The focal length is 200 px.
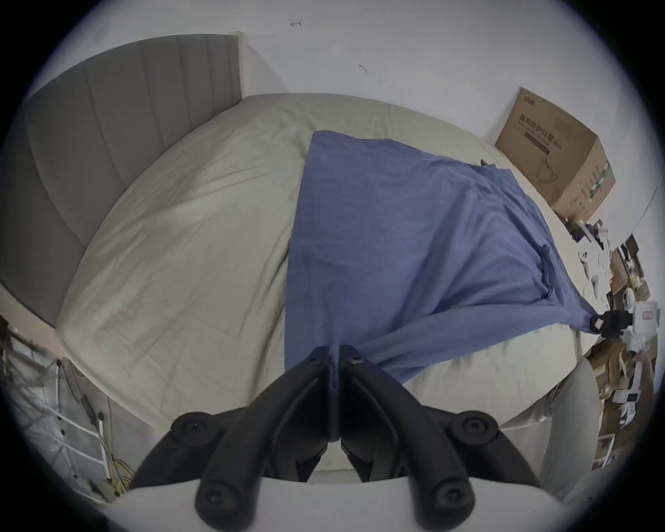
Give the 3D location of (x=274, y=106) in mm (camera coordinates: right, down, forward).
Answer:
(-200, -552, 513)

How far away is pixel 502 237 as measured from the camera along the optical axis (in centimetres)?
24.2

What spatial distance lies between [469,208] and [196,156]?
0.516 metres

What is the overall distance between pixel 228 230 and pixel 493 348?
13.03 inches

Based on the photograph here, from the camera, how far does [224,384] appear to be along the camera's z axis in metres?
0.121

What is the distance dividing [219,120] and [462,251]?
72.3 centimetres

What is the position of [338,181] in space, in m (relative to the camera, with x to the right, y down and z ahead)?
(0.008, -0.121, 0.263)

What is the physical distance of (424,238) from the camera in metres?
0.222

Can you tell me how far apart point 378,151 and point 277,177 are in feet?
0.666

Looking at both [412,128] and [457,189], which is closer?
[457,189]

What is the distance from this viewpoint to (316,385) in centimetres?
7.4

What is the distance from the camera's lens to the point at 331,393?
3.40 inches

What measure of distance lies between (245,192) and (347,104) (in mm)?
653

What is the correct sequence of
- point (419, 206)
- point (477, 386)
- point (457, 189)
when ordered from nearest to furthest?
1. point (477, 386)
2. point (419, 206)
3. point (457, 189)

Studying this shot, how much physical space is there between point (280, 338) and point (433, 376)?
139mm

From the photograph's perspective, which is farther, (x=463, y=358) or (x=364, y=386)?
(x=463, y=358)

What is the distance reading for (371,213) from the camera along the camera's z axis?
235 millimetres

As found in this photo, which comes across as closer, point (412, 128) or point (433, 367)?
point (433, 367)

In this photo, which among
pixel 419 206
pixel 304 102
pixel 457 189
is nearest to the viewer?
pixel 419 206

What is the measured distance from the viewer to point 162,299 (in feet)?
0.483

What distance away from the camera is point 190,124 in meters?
0.390

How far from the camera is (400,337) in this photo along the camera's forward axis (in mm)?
145

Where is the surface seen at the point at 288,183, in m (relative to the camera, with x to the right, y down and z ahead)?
(-0.063, -0.118, 0.257)
